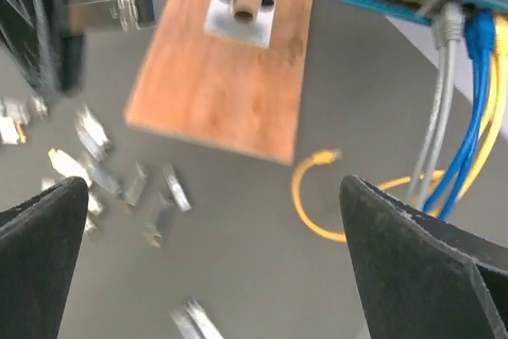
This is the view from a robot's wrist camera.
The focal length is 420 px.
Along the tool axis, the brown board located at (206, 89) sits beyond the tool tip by 13 in.
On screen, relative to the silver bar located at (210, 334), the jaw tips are higher.
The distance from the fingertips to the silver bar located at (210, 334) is 14 in.
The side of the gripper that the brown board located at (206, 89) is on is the left.
